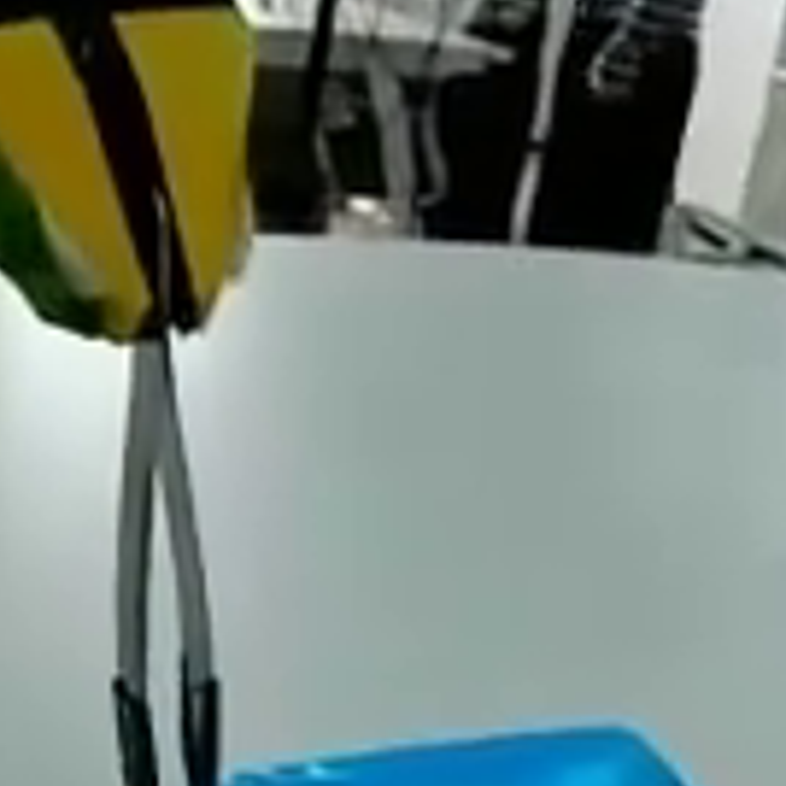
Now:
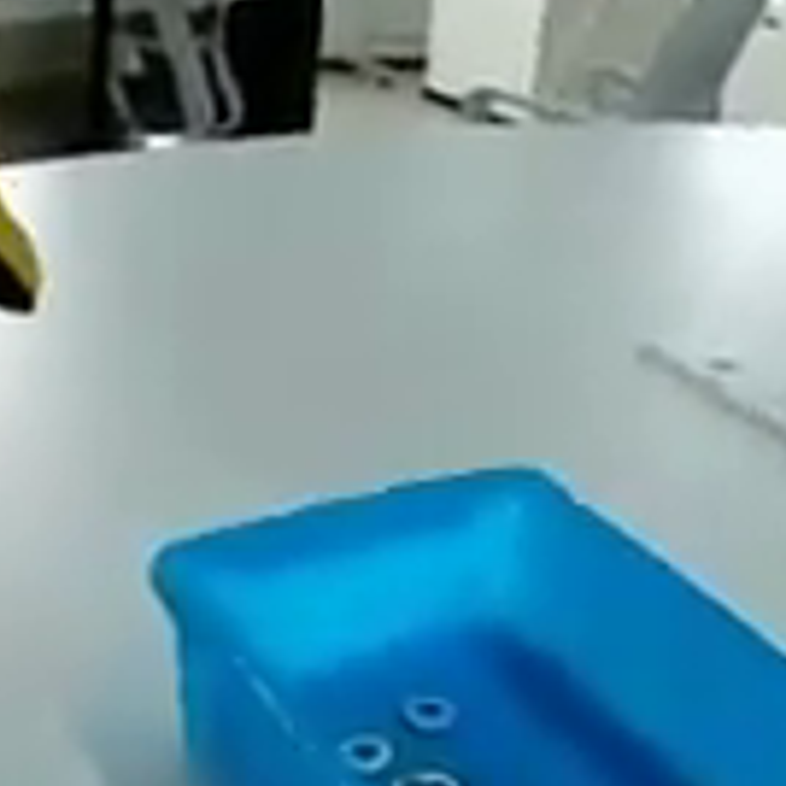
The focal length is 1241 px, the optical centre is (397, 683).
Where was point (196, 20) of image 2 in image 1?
[409, 88]
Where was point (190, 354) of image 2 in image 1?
[317, 496]
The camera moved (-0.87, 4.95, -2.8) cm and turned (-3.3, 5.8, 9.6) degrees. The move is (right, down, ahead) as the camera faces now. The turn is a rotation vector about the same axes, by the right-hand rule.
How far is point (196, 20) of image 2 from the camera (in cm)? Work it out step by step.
In image 1: (409, 88)
Lens distortion: too large to triangulate
Depth ≈ 220.2 cm
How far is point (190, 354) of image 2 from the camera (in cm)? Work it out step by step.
In image 1: (317, 496)
Lens distortion: too large to triangulate
Depth ≈ 53.4 cm
